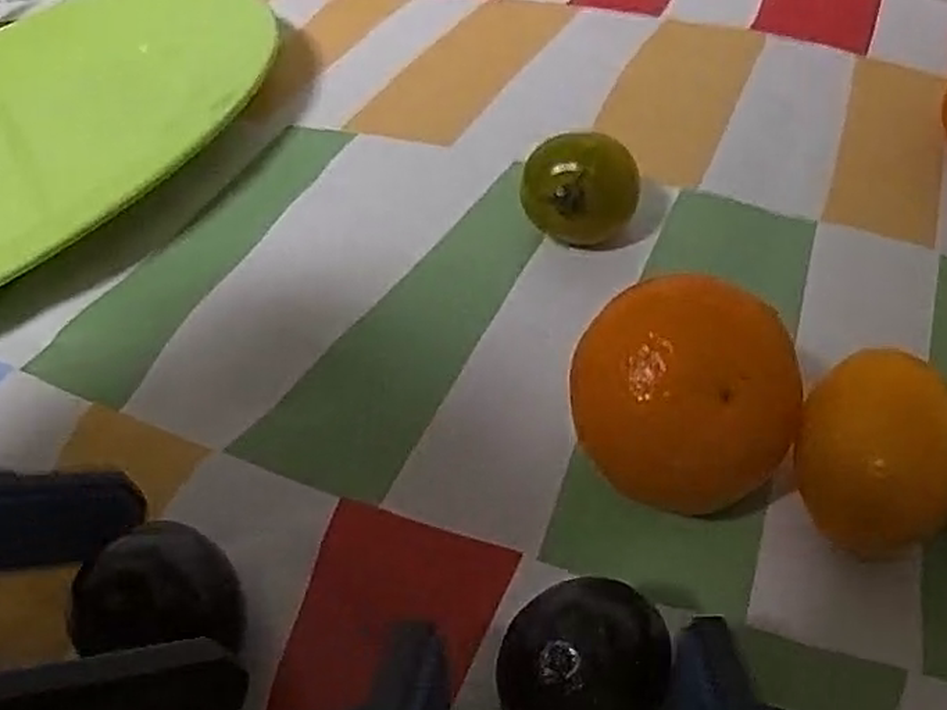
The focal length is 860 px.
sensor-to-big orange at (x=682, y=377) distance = 0.135 m
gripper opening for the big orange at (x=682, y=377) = 0.039 m
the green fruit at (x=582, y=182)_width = 0.028 m
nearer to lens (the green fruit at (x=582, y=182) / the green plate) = the green fruit
